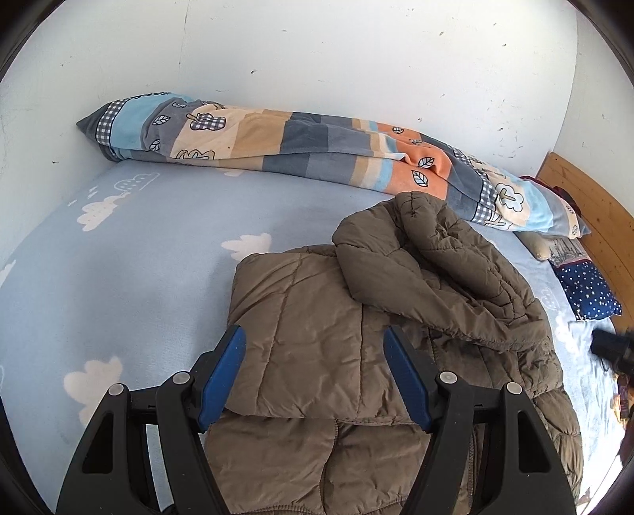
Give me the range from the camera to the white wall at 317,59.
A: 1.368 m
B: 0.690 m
B

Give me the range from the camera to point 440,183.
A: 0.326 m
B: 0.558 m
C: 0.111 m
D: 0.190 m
B

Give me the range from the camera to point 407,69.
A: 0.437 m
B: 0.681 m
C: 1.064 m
B

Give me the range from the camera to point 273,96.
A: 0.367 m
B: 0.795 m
B

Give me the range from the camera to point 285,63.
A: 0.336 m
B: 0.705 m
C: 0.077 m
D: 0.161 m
B

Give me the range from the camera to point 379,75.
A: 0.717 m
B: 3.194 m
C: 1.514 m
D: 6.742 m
A

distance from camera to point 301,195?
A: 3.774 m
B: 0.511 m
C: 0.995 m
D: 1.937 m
B

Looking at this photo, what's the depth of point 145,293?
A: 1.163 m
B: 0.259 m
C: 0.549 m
B

